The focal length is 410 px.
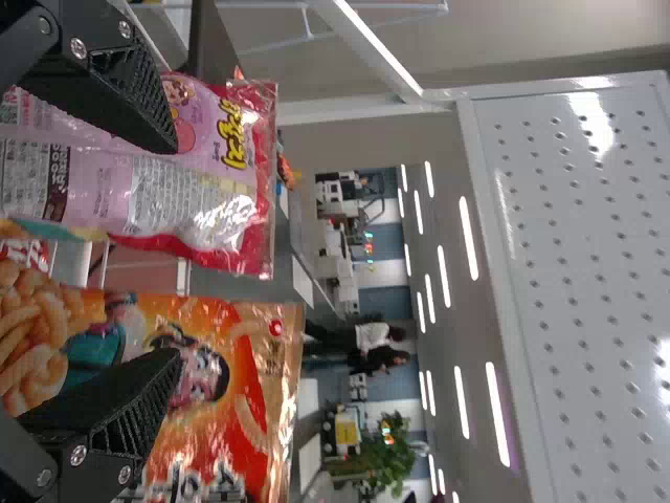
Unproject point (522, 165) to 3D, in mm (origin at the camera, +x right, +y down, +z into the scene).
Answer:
(155, -71, 347)

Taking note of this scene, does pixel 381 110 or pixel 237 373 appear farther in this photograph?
pixel 381 110

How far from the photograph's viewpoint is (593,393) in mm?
287

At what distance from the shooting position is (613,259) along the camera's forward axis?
31.5cm

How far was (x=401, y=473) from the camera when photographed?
677.5 cm

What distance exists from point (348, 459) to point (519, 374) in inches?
283.04

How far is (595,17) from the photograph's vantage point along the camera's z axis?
1.73m

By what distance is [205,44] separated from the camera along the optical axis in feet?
4.01

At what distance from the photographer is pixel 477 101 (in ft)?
1.22

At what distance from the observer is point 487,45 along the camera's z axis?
1.77 metres

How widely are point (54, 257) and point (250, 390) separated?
199 millimetres

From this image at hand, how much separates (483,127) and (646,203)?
14.4 centimetres

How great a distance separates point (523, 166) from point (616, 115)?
9.9cm

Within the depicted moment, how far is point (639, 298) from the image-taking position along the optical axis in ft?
1.00

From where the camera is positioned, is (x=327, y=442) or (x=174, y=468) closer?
(x=174, y=468)

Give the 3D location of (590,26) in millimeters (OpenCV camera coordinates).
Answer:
(1060, -941, 1725)

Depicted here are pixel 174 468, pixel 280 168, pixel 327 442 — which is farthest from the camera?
pixel 327 442

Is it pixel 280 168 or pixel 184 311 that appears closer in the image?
pixel 184 311

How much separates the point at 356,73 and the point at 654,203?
166.0cm

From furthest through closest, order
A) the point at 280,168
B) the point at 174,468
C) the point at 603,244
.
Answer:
the point at 280,168 → the point at 603,244 → the point at 174,468

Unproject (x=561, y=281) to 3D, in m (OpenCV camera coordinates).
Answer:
(0.169, 0.025, 0.312)

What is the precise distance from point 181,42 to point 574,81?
1727mm

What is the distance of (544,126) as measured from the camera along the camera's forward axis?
359 mm
